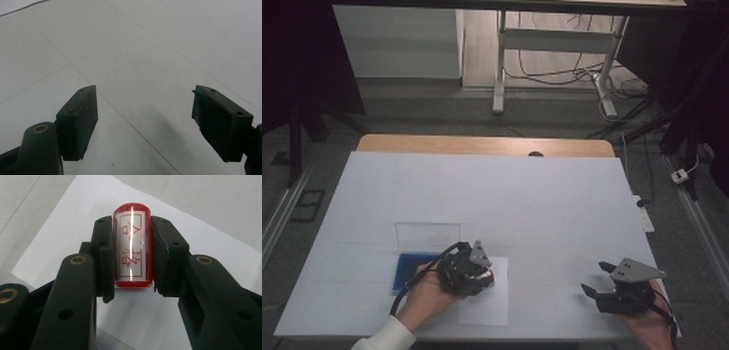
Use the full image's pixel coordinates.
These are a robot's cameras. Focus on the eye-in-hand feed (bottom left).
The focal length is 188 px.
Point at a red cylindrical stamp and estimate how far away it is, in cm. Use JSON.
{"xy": [132, 245], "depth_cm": 10.3}
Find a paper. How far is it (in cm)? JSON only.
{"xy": [211, 246], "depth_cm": 13.7}
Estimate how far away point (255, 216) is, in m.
0.14
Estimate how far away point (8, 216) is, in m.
0.14
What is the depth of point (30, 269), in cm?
13.2
